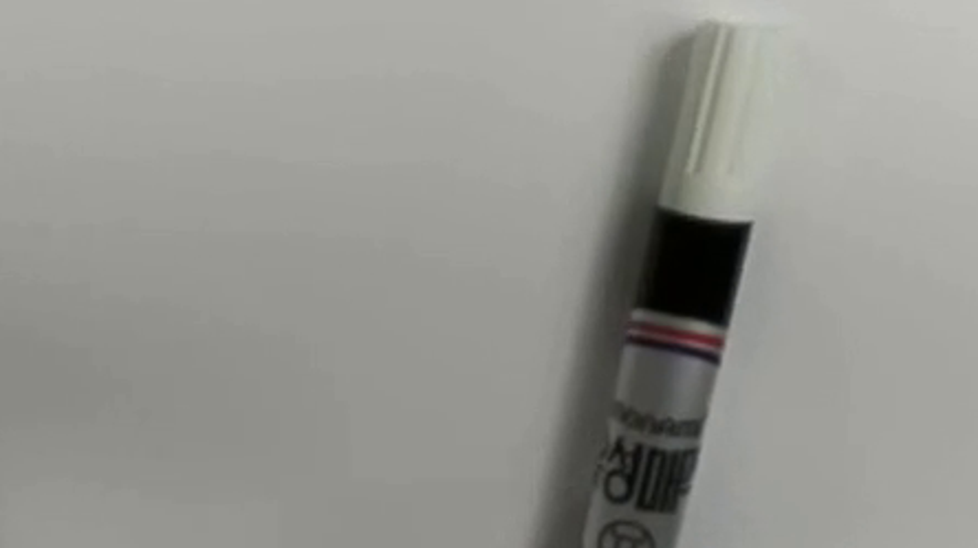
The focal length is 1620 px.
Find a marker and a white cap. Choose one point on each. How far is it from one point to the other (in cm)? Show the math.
Marker: at (677, 335), depth ≈ 25.0 cm
White cap: at (714, 174), depth ≈ 24.2 cm
Offset in the image plane ≈ 2.4 cm
Depth offset = 25.0 - 24.2 = 0.8 cm
Straight-line distance = √(offset in the image plane² + depth offset²) = √(2.4² + 0.8²) = 2.5 cm
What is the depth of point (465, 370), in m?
0.268
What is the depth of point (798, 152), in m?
0.253
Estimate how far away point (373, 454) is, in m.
0.274
